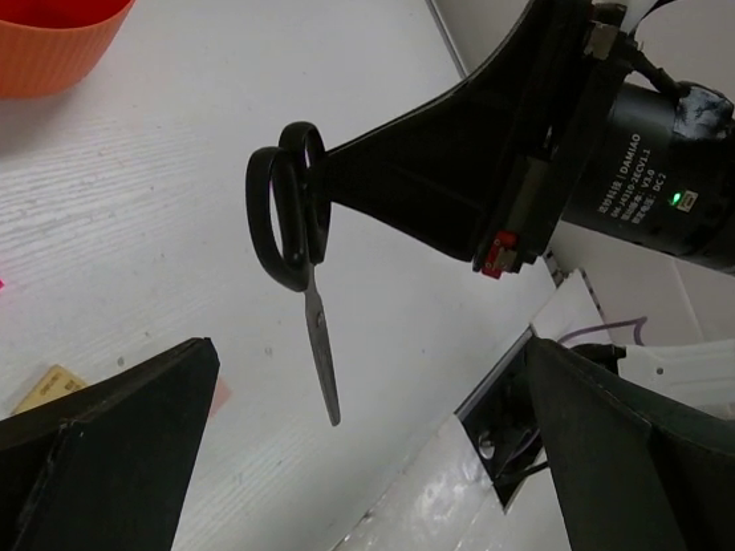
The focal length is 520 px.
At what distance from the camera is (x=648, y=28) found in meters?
0.617

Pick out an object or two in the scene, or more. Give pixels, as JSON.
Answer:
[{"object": "scissors", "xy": [305, 283]}]

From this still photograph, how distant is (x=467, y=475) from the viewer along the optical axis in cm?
51.1

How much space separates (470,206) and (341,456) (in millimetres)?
292

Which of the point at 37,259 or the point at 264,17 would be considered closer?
the point at 37,259

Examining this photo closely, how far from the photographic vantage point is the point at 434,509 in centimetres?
47.5

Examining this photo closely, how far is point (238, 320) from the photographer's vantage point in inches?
15.62

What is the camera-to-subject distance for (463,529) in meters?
0.493

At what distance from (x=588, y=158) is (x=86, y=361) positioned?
30.2cm

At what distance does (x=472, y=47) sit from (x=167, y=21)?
47.6 centimetres

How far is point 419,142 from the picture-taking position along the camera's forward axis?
201 millimetres

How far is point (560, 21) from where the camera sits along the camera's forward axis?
6.42 inches

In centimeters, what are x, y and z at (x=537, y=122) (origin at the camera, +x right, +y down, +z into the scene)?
(5.8, -5.2, 17.5)

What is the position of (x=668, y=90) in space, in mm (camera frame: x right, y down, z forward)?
(103, -63, 174)

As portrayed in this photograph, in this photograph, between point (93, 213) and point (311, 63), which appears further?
point (311, 63)

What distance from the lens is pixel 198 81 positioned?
0.430 m

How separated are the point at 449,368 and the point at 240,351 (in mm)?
241

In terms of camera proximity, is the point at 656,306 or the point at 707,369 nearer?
the point at 707,369
